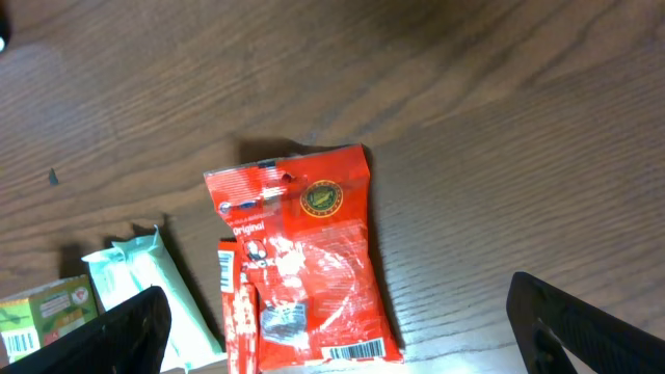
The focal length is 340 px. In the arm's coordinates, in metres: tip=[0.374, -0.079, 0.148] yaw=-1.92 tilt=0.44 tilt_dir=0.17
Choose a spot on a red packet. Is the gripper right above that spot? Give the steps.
Red packet: pixel (301, 259)
Where the gripper would land: (379, 223)
Gap right in the image ≈ -0.047 m
Gap up in the image ≈ -0.022 m
Image right, in the arm's axes = (cos(yaw), sin(yaw)) = (cos(-1.92), sin(-1.92)) = (-0.342, -0.940)
Image up, in the arm's axes = (-sin(yaw), cos(yaw)) = (0.940, -0.342)
Move = gap right * image right + gap up * image up = -0.047 * (-0.342, -0.940) + (-0.022) * (0.940, -0.342) = (-0.005, 0.052) m
New position = tip + move = (0.374, -0.079) + (-0.005, 0.052) = (0.369, -0.027) m
Length of the move = sqrt((-0.005)^2 + 0.052^2) = 0.052 m
Lined up (within 0.02 m)? 0.052 >= 0.02, so no
